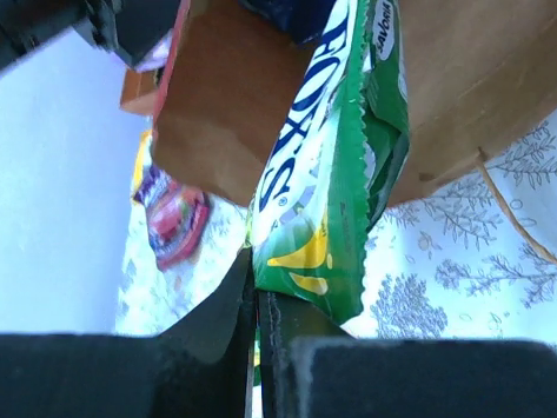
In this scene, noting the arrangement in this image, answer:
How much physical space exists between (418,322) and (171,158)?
7.15 inches

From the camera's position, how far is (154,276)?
2.084ft

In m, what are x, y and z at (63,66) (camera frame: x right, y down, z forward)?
(-0.352, -0.233, 0.733)

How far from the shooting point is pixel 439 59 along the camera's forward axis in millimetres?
312

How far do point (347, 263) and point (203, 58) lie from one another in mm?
171

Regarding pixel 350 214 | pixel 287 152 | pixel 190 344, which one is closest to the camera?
pixel 190 344

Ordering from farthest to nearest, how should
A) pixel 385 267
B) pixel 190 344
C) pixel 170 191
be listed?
pixel 170 191 → pixel 385 267 → pixel 190 344

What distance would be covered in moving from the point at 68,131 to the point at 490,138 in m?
0.665

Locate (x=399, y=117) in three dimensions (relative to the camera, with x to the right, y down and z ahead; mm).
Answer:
(32, -24, 122)

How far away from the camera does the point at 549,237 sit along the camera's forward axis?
240 mm

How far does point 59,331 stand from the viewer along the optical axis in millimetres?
734

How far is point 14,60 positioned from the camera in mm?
300

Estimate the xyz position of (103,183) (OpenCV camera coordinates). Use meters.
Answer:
(-0.299, -0.044, 0.773)

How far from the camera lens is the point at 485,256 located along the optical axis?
0.265m

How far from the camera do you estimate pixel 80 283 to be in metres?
0.753

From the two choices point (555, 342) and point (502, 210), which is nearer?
point (555, 342)

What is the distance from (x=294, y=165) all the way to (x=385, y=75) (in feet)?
0.108

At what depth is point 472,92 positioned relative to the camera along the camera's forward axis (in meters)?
0.288

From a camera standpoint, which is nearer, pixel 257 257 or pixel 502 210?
pixel 257 257

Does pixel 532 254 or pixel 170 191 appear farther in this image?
pixel 170 191

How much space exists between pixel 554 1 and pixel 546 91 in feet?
0.170

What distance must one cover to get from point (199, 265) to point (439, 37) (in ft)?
1.149

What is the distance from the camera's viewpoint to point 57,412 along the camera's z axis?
3.1 cm
